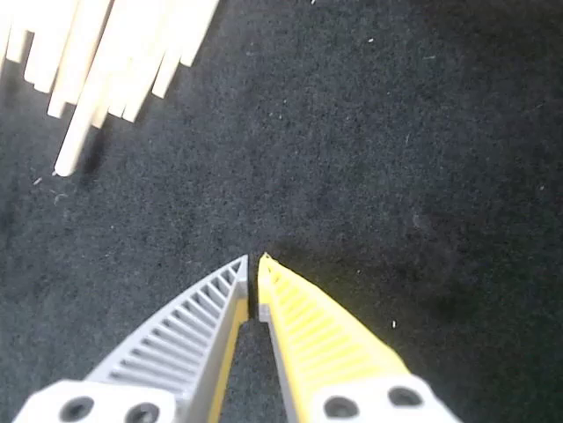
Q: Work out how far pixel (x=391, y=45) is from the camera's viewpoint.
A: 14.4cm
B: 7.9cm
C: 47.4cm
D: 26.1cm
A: A: 14.4cm
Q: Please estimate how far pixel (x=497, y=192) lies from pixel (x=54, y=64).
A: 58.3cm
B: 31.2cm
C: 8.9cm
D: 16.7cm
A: D: 16.7cm
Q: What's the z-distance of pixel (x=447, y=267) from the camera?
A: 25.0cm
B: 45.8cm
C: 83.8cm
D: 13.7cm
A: D: 13.7cm
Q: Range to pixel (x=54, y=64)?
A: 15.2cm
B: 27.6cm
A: A: 15.2cm
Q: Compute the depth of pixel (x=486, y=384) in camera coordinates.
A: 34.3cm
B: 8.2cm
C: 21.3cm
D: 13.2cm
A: D: 13.2cm
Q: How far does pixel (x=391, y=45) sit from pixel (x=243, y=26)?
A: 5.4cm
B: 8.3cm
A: A: 5.4cm
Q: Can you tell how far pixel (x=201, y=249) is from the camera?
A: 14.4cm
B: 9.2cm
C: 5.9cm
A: A: 14.4cm
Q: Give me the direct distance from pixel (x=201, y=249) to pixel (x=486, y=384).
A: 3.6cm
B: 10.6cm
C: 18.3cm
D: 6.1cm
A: B: 10.6cm
